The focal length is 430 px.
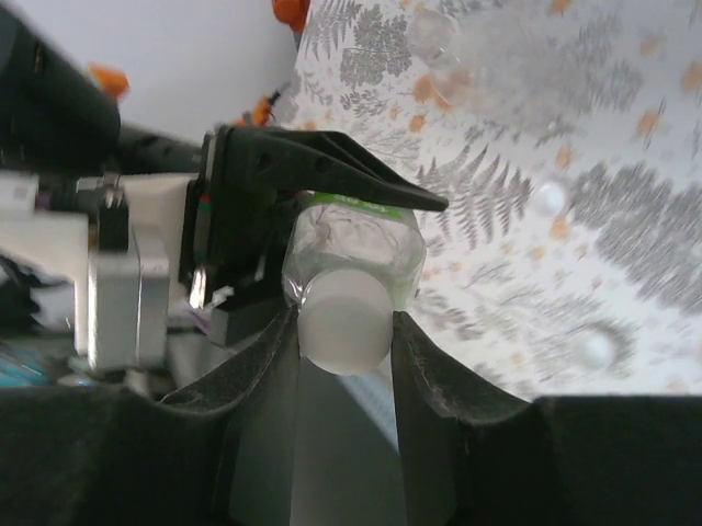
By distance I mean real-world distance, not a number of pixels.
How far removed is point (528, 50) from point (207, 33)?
526 mm

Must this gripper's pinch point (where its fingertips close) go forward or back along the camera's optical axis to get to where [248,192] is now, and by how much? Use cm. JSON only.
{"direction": "forward", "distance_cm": 4.2}

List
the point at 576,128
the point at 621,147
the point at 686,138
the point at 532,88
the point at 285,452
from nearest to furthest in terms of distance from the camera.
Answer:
1. the point at 285,452
2. the point at 686,138
3. the point at 621,147
4. the point at 576,128
5. the point at 532,88

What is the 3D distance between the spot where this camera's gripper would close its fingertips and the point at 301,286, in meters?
0.039

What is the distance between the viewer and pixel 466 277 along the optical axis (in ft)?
1.402

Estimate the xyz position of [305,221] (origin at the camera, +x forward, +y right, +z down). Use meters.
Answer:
(0.182, -0.020, -0.017)

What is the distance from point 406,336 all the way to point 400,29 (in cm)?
50.3

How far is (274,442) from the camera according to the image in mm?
94

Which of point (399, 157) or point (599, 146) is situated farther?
point (399, 157)

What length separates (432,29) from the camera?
10.72 inches

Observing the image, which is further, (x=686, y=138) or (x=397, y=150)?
(x=397, y=150)

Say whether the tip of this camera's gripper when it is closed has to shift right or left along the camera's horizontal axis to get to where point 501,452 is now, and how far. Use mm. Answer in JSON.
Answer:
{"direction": "right", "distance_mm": 19}

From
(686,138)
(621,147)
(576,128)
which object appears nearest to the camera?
(686,138)

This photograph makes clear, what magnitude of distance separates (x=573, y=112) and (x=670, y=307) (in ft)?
0.550

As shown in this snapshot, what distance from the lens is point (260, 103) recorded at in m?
0.784

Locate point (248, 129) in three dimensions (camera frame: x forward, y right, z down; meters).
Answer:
(0.174, -0.042, -0.053)

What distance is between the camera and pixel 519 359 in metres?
0.379

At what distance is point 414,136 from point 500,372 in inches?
10.71

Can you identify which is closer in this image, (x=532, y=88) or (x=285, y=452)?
(x=285, y=452)

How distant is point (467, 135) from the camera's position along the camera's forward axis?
432 mm

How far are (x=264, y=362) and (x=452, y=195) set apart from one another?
38.4cm

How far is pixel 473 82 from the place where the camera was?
0.430 metres

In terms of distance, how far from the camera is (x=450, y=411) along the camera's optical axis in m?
0.067

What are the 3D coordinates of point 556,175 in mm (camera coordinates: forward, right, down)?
(358, 170, -71)

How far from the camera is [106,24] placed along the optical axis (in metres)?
0.610

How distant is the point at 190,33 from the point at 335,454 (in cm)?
67.2

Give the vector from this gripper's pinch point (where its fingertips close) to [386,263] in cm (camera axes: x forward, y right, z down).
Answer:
(2.3, 1.5, -1.8)
